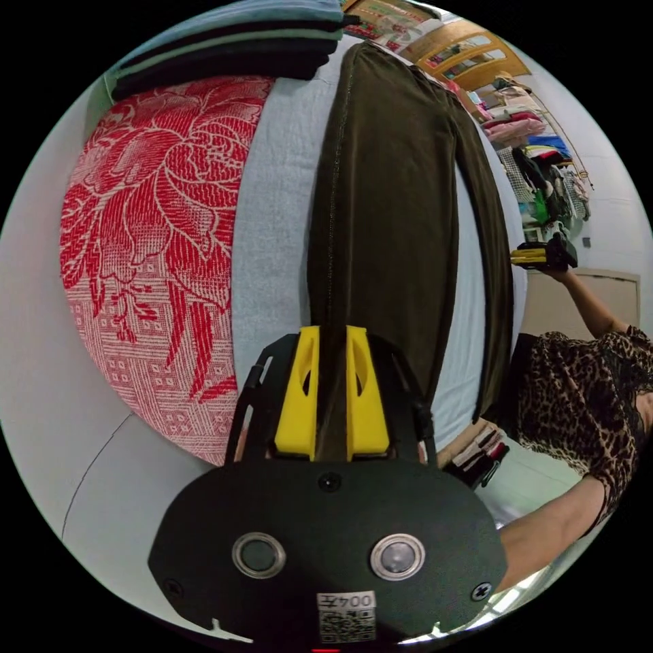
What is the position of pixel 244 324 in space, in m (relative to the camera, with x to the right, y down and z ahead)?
(-0.077, -0.008, 0.164)

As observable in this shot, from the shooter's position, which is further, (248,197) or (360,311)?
(360,311)

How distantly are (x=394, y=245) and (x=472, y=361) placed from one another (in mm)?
317

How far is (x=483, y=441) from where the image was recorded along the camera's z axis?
1.16m

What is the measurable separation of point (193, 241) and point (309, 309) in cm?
12.8

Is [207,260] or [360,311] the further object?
[360,311]

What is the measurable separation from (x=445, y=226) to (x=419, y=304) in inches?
5.86

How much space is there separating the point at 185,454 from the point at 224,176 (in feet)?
0.96

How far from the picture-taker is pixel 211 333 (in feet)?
0.50

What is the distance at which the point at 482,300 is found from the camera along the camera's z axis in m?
0.34

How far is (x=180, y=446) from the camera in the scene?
0.15 meters

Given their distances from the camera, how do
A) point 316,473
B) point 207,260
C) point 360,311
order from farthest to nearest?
point 360,311, point 207,260, point 316,473

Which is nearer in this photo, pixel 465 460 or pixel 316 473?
pixel 316 473

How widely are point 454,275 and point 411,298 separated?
10.7cm

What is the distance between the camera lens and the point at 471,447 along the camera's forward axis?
3.787 feet

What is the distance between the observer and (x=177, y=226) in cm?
12.5

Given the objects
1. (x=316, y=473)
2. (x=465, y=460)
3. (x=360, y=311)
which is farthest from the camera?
(x=465, y=460)

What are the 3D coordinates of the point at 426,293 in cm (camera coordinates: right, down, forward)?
(13.7, -5.5, 24.7)

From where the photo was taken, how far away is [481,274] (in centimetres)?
32.9

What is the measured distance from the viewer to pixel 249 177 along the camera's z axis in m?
0.14

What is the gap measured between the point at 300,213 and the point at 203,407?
0.21 meters

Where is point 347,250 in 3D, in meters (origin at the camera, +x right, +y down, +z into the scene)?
(0.019, -0.085, 0.187)

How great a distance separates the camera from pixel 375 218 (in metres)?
0.20
